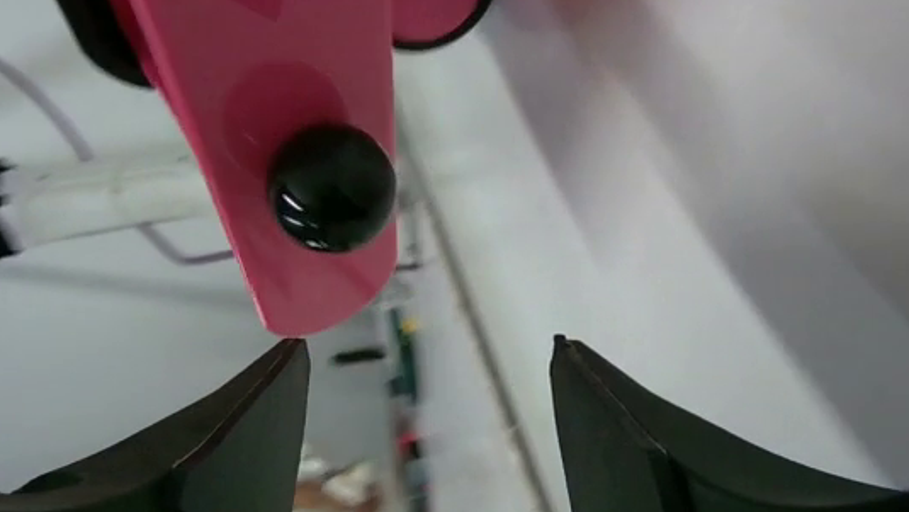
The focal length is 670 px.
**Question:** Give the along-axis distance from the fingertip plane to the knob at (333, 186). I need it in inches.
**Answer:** 1.2 in

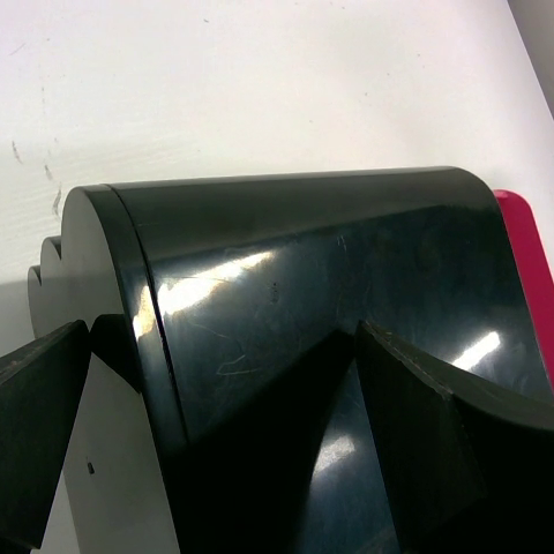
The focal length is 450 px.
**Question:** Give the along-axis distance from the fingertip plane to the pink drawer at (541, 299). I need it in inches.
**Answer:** 4.4 in

